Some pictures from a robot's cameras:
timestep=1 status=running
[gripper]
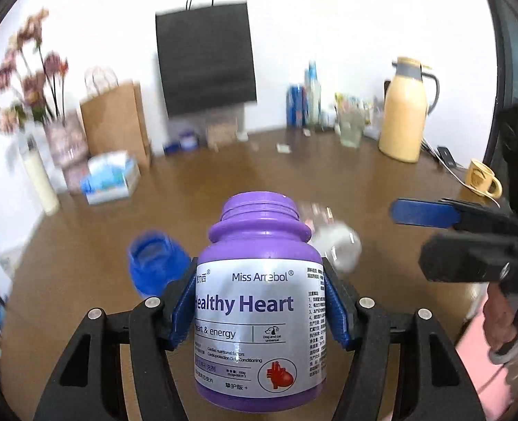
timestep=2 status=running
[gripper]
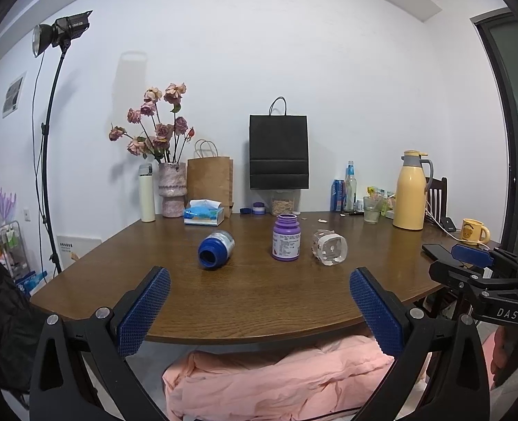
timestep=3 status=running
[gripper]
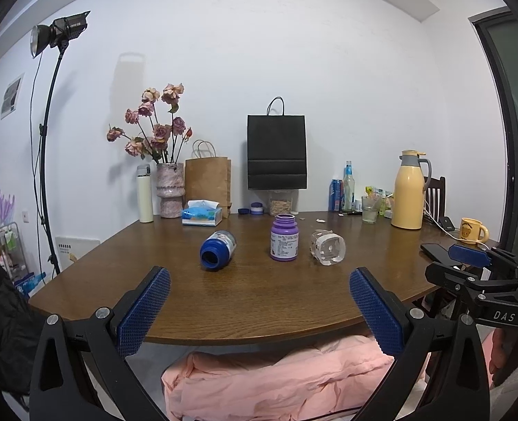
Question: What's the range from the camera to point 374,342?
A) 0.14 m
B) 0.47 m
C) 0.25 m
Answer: C) 0.25 m

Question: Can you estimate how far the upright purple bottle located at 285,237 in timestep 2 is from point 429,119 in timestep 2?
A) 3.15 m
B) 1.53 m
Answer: B) 1.53 m

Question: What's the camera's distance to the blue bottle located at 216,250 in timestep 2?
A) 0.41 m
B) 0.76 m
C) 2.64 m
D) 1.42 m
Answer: A) 0.41 m

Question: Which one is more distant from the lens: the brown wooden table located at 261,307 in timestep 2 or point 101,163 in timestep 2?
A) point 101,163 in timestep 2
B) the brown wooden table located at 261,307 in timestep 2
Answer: A) point 101,163 in timestep 2

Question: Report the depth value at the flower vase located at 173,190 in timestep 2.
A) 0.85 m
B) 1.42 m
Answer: A) 0.85 m

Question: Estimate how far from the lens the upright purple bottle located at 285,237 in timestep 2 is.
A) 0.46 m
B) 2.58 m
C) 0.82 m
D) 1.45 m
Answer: A) 0.46 m

